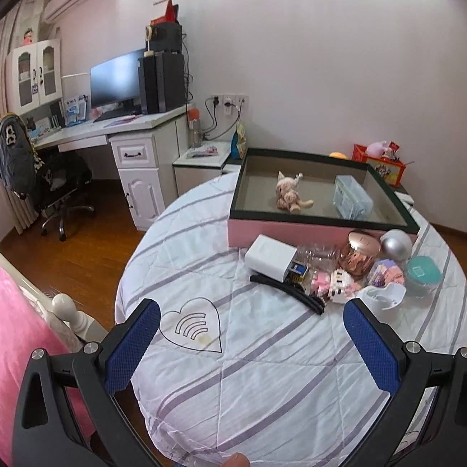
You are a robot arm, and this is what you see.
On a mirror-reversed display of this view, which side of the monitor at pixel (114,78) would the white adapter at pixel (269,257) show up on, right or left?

left

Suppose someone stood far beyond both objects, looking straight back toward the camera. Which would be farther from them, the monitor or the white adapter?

the white adapter

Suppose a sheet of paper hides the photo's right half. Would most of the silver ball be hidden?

yes

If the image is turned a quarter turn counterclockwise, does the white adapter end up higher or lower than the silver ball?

lower

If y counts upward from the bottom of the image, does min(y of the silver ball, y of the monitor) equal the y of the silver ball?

yes

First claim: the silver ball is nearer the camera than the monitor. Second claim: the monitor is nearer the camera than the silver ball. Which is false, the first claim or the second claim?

the second claim

